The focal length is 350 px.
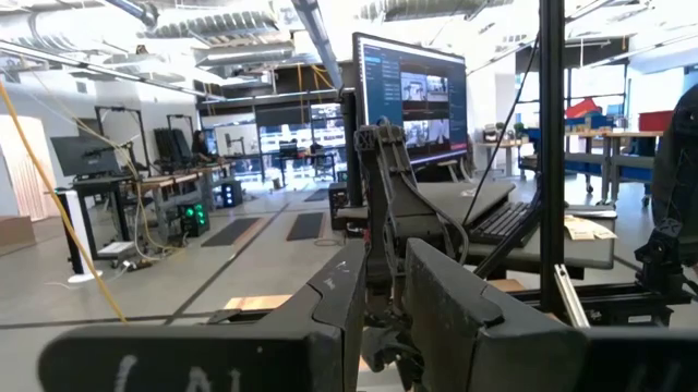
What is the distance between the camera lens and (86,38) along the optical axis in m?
3.82

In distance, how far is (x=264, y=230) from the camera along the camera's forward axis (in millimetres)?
4460

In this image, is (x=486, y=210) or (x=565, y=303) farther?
(x=486, y=210)

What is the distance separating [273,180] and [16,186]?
3.34 meters

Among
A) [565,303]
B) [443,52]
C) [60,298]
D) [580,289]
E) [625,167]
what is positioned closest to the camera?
[565,303]

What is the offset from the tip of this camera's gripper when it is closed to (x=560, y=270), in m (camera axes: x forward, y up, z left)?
(0.613, -0.128, -0.419)

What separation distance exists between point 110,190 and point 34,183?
216.8cm

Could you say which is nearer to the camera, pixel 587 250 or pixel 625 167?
pixel 587 250

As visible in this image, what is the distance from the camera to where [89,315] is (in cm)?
265.7

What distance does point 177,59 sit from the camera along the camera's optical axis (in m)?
4.82

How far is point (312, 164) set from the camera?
591.1 cm

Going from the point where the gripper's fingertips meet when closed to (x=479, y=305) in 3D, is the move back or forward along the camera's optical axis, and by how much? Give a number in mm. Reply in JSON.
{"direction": "back", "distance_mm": 45}

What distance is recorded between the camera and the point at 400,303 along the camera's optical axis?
46.6cm

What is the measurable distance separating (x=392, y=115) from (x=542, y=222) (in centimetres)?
58.0

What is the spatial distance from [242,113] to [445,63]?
497.8 cm

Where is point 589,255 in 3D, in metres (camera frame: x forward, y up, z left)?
(0.839, -0.134, -0.571)

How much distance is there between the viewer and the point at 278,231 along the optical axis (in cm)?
436.0

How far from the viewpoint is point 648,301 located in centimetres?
72.7

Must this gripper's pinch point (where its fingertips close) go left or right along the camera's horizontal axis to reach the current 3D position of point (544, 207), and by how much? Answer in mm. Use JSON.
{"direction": "right", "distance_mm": 382}

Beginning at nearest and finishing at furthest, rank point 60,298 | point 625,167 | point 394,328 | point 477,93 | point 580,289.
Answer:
1. point 394,328
2. point 580,289
3. point 60,298
4. point 625,167
5. point 477,93

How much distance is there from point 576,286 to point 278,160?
5.42 m

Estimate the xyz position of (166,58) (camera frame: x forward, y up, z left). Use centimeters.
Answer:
(470.5, 190.3, 249.5)

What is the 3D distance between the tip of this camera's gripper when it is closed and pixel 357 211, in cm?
107.3

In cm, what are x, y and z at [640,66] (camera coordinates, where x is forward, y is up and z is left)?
(497.5, 189.4, -412.2)

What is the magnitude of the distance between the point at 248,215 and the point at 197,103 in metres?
2.10

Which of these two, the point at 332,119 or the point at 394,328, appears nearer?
the point at 394,328

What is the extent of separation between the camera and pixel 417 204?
48.3 cm
